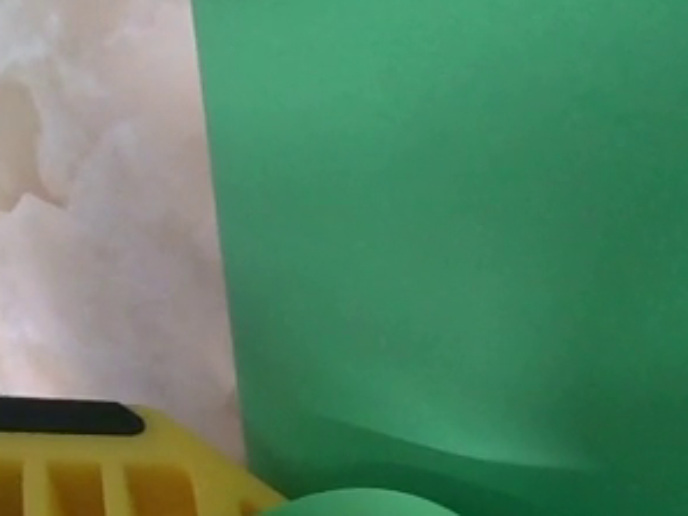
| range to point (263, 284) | 5.3 inches |
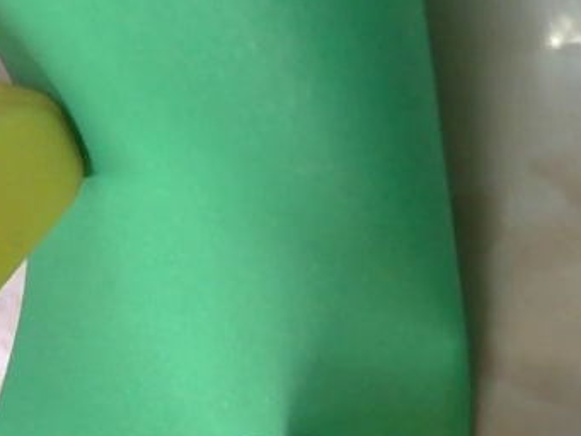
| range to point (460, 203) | 2.4 inches |
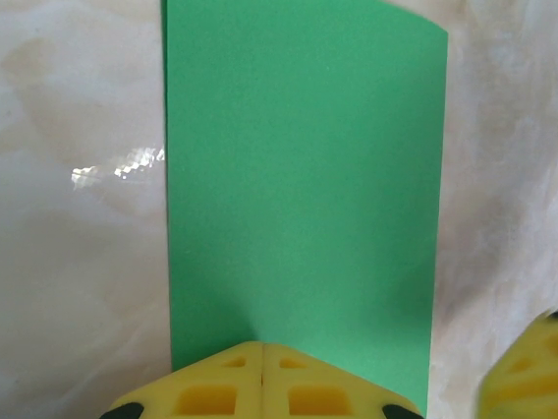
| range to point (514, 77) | 6.4 inches |
